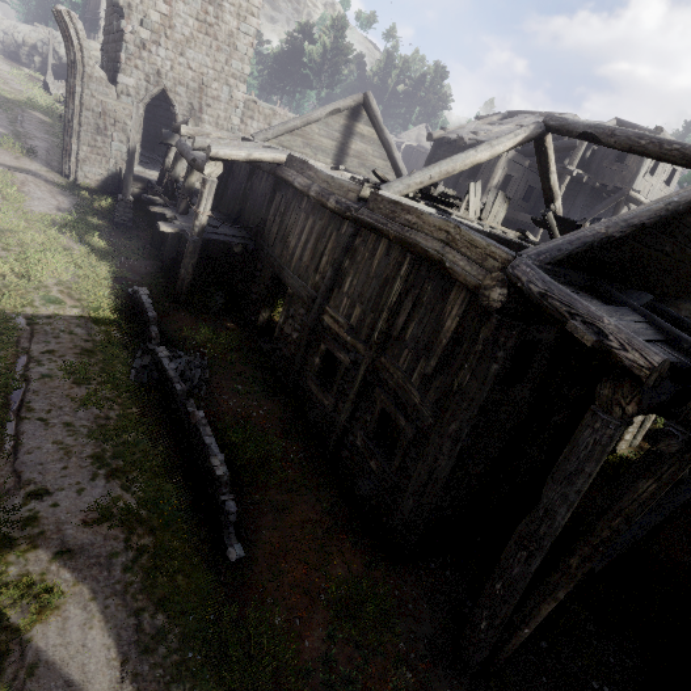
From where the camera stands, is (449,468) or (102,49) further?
(102,49)

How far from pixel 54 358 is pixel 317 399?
6161 millimetres

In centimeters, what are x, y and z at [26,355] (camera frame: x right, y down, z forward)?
(-714, 23, 910)

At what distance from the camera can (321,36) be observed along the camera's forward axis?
5105 centimetres

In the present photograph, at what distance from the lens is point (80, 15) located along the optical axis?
176ft

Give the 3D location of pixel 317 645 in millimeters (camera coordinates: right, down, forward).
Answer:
(-429, 4539, 6316)

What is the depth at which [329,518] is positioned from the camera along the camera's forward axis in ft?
27.9

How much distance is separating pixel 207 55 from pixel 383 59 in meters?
70.7

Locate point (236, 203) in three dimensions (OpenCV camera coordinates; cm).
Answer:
(-427, -552, 1619)

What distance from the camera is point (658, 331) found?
22.9 ft

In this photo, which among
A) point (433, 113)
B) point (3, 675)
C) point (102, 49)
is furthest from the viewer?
point (433, 113)

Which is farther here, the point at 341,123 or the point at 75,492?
the point at 341,123

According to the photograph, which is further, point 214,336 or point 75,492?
point 214,336

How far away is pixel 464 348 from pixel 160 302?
33.7 ft

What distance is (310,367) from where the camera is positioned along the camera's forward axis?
11.0 meters

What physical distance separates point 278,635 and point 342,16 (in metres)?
63.3

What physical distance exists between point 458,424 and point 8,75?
48931 millimetres

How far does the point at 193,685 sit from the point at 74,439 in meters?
4.72

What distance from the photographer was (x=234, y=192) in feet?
54.2

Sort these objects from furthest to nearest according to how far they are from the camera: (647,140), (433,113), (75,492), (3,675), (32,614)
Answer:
(433,113) > (647,140) > (75,492) > (32,614) > (3,675)

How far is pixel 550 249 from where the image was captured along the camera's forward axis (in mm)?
6969

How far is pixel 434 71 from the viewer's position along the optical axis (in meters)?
69.1

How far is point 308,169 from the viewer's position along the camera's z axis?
12.1 m
